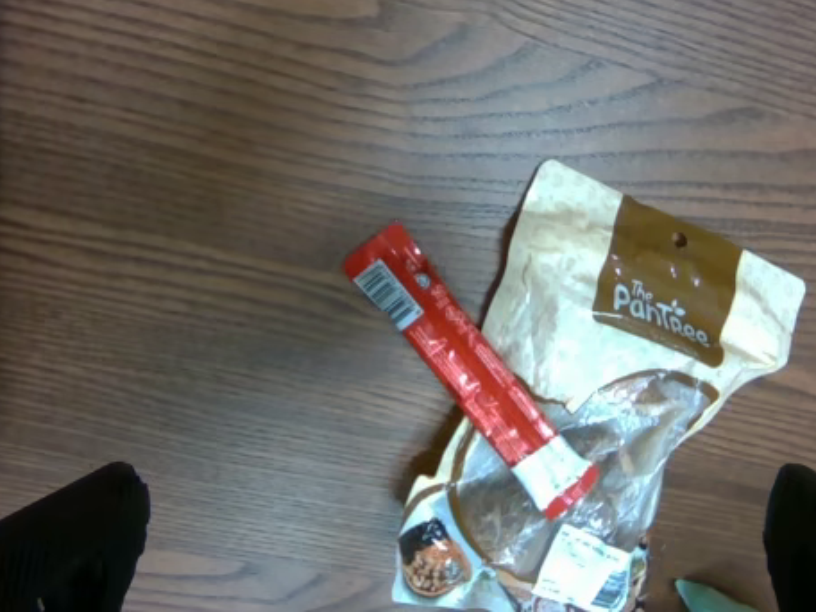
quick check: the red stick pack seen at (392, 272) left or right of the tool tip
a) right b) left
b
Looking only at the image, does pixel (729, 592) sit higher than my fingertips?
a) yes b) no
b
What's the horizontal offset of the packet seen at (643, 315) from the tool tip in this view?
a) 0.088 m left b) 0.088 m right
b
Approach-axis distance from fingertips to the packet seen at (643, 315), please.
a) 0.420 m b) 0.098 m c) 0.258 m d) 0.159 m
d
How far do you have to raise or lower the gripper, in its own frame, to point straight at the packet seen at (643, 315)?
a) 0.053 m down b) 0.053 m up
a
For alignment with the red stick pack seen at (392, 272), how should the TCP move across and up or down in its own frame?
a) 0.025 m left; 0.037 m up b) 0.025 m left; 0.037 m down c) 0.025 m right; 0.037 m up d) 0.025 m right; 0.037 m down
b
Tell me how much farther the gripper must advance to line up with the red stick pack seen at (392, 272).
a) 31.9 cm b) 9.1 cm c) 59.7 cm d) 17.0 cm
d
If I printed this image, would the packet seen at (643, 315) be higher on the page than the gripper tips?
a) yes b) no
a
